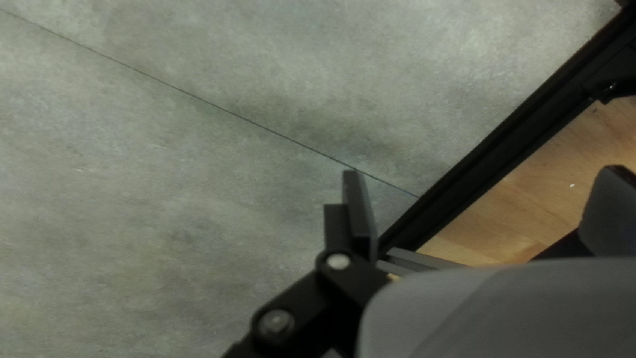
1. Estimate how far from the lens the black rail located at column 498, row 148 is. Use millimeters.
about 263 mm
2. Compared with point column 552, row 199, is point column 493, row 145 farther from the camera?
no
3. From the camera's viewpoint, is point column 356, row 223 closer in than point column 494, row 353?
no
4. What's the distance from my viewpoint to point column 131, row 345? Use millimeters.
about 411 mm
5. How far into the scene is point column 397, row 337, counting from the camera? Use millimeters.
about 70 mm
